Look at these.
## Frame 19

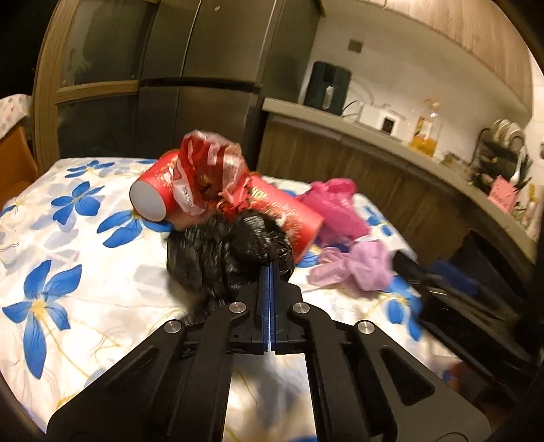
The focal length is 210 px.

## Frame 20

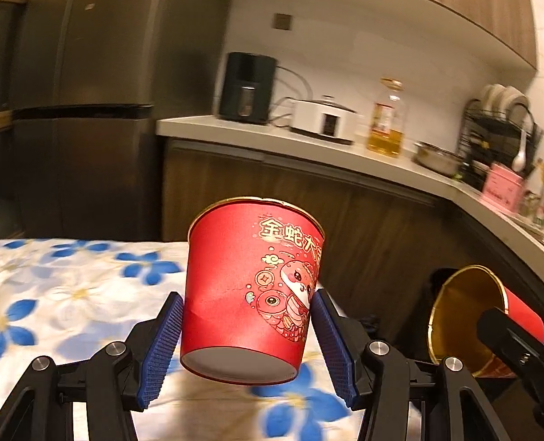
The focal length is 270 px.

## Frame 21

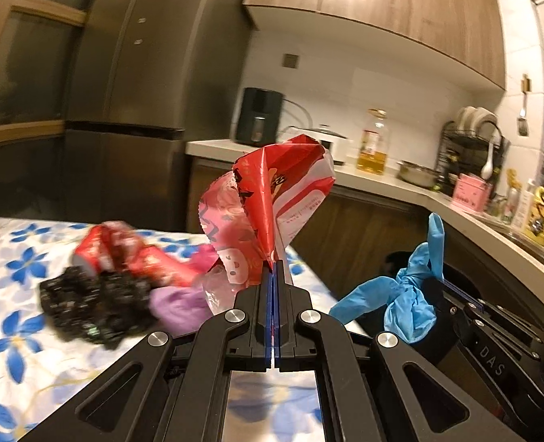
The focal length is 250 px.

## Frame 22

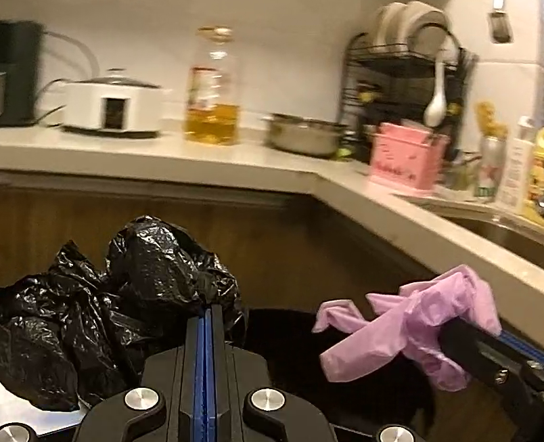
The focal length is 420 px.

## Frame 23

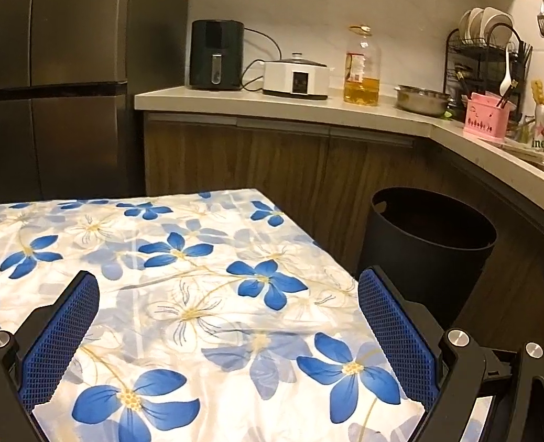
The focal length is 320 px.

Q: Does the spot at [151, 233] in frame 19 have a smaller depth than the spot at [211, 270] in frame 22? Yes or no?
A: No.
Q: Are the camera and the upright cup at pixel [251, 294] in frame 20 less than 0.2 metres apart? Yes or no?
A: Yes.
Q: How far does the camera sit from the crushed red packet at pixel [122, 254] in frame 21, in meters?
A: 0.267 metres.
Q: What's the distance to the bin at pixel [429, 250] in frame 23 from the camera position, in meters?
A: 0.372 metres.
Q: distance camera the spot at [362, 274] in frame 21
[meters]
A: 1.001 metres.
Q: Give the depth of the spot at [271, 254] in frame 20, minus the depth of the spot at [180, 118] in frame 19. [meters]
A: -0.649 metres.
